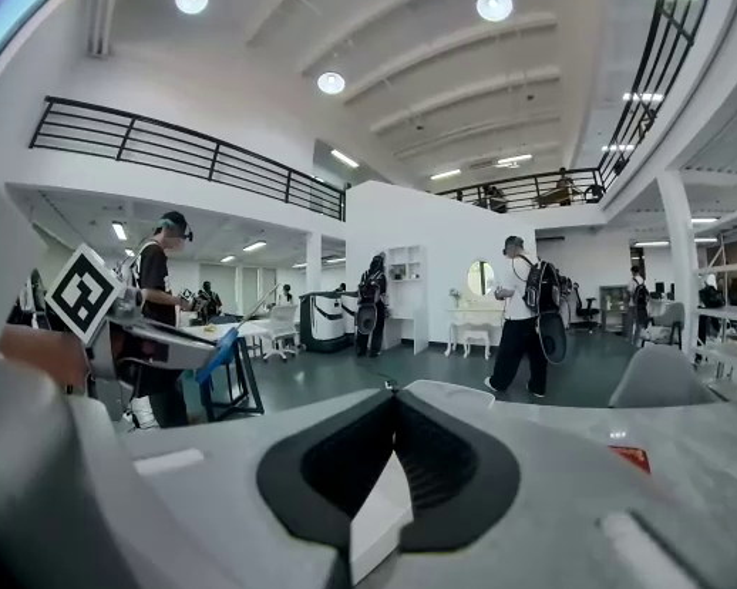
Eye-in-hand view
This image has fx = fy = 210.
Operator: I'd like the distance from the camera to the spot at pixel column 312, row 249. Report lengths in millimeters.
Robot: The depth is 4445 millimeters.
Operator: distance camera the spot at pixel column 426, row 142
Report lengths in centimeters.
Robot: I'd say 596.5 centimeters.
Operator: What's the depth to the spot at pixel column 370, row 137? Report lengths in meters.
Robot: The camera is 5.935 meters from the spot at pixel column 370, row 137.
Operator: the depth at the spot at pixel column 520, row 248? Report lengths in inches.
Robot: 69.0 inches.
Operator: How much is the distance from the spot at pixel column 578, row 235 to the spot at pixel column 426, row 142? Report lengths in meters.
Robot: Roughly 5.361 meters in a straight line.
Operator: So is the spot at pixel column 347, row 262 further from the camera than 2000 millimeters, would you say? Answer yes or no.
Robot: Yes
